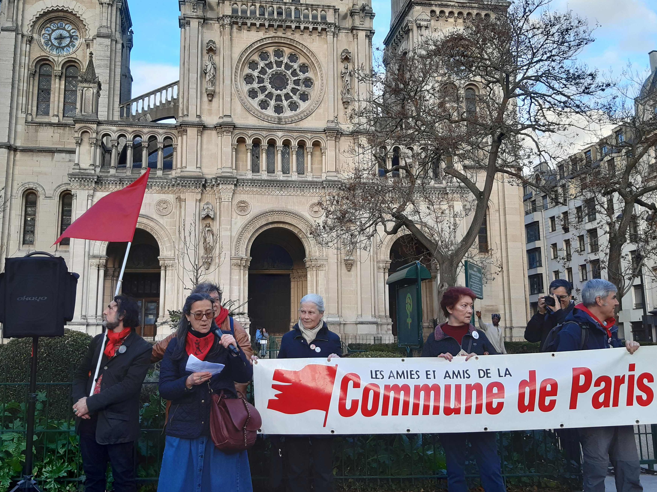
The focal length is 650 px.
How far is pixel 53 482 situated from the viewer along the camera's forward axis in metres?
6.27

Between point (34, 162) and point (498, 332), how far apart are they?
26136 mm

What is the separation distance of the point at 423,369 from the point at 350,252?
15.5 m

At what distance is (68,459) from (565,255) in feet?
161

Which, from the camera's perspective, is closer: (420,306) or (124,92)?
(420,306)

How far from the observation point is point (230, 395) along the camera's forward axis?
5.26 m

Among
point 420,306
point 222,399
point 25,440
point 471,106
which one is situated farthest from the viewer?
point 471,106

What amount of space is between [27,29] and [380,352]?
2873cm

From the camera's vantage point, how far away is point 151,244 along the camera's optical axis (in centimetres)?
3186

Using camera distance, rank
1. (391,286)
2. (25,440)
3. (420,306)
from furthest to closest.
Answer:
(391,286)
(420,306)
(25,440)

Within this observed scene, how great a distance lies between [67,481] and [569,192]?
37.8 m

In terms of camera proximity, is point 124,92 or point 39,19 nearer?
point 39,19

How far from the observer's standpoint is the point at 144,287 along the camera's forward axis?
107 ft

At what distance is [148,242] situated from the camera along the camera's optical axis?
31605 mm

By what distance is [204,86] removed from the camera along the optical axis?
30.3m

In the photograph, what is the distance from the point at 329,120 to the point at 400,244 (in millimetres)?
7242

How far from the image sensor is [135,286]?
32.5m

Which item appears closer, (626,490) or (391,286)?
(626,490)

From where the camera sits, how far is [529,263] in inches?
2253

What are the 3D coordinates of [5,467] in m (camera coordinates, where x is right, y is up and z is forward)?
(-3.11, -2.13, 6.25)

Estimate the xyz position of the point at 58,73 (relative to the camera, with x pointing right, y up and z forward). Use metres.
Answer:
(-13.66, 8.71, 32.08)

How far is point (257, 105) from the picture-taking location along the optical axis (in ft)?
103

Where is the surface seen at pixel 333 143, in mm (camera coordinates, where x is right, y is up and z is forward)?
(218, 4873, 30801)
